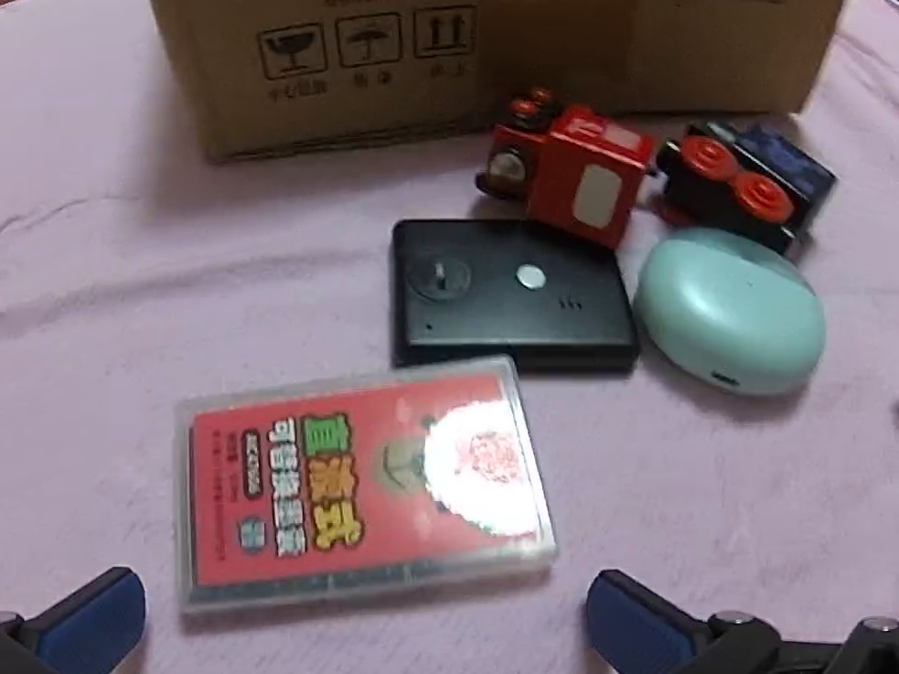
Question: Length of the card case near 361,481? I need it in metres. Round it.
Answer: 0.09

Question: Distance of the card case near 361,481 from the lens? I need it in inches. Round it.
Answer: 6

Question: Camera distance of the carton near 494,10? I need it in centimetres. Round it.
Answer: 18

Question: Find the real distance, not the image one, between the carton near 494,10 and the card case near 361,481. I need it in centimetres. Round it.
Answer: 15

